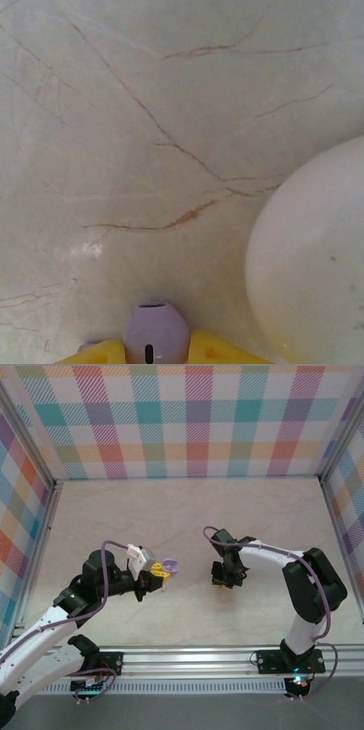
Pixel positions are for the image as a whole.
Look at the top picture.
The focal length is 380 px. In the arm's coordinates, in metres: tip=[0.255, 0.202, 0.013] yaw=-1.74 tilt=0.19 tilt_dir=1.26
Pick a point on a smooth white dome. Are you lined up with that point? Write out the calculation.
Smooth white dome: at (363, 269)
Going straight down, the gripper lands at: (154, 357)
Offset right in the image ≈ 0.034 m
Offset up in the image ≈ 0.039 m
Image right, in the arm's axes = (cos(yaw), sin(yaw)) = (cos(-1.74), sin(-1.74)) = (-0.168, -0.986)
Image up, in the arm's axes = (-sin(yaw), cos(yaw)) = (0.986, -0.168)
Move = offset right × image right + offset up × image up = 0.034 × (-0.168, -0.986) + 0.039 × (0.986, -0.168) = (0.033, -0.040) m
New position = tip + move = (0.255, 0.202) + (0.033, -0.040) = (0.288, 0.162) m
Distance to move = √(0.033² + (-0.040)²) = 0.052 m
Lined up (within 0.02 m)? 0.052 ≥ 0.02, so no
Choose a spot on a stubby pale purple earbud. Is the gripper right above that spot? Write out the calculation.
Stubby pale purple earbud: at (154, 342)
Going straight down, the gripper lands at: (154, 357)
Offset right in the image ≈ 0.001 m
Offset up in the image ≈ 0.009 m
Image right, in the arm's axes = (cos(yaw), sin(yaw)) = (cos(-1.74), sin(-1.74)) = (-0.168, -0.986)
Image up, in the arm's axes = (-sin(yaw), cos(yaw)) = (0.986, -0.168)
Move = offset right × image right + offset up × image up = 0.001 × (-0.168, -0.986) + 0.009 × (0.986, -0.168) = (0.009, -0.002) m
New position = tip + move = (0.255, 0.202) + (0.009, -0.002) = (0.264, 0.200) m
Distance to move = √(0.009² + (-0.002)²) = 0.009 m
Lined up (within 0.02 m)? 0.009 < 0.02, so yes
